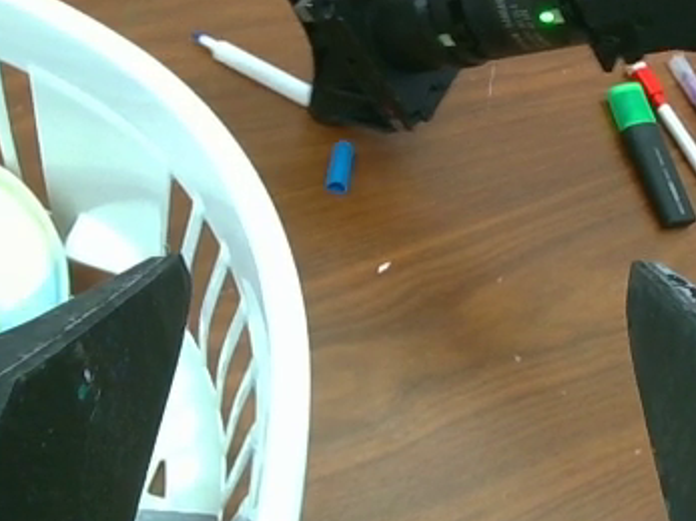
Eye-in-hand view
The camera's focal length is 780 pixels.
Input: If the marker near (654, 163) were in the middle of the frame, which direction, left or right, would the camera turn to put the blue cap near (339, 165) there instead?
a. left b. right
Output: a
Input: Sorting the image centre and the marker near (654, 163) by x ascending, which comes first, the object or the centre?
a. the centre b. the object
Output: a
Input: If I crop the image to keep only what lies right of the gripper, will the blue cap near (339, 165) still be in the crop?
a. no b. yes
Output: a
